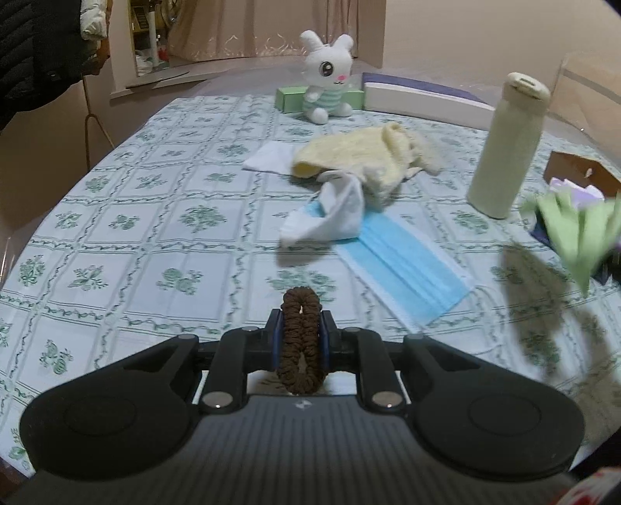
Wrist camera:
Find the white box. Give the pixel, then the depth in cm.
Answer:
[419, 99], 56.1 centimeters
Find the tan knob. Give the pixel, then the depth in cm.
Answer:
No tan knob in this image.
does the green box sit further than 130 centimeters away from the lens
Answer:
No.
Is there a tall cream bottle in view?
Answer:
Yes.
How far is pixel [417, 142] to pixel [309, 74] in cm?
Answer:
23.5 centimeters.
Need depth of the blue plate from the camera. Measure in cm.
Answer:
Not in the image.
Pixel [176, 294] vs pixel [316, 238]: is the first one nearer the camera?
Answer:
Yes.
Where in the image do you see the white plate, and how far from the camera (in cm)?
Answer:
Not in view.
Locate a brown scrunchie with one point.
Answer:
[301, 311]
